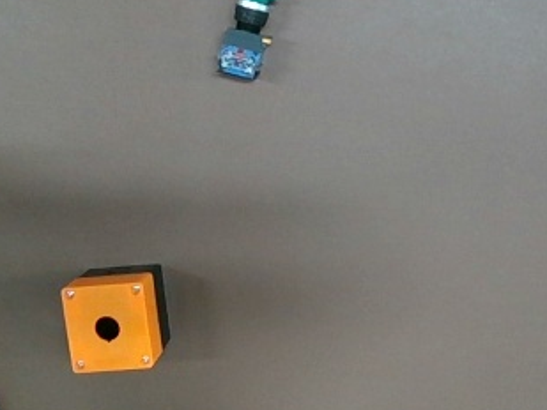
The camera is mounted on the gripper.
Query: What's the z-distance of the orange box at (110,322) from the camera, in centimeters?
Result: 62.0 cm.
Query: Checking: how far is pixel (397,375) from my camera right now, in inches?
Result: 25.9 in.
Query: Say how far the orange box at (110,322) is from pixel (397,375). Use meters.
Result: 0.271 m.
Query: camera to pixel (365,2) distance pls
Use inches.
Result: 23.5 in.
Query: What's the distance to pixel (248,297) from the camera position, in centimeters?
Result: 65.9 cm.
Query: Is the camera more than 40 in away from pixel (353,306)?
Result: No.
